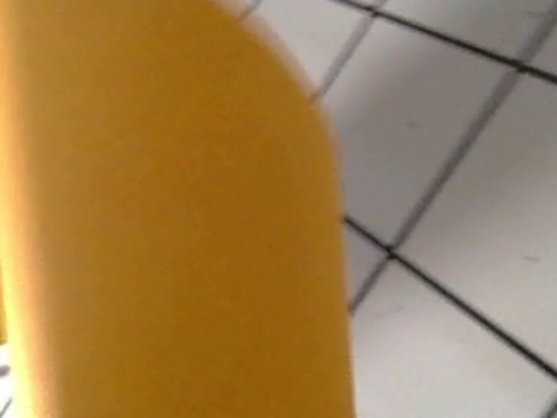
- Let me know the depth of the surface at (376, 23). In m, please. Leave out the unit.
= 0.42
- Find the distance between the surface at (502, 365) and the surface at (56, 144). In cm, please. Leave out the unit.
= 27
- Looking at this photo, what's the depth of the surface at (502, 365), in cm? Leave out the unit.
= 31
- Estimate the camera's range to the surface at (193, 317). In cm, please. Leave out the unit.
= 7
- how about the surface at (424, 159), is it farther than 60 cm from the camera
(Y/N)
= N
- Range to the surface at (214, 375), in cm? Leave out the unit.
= 8
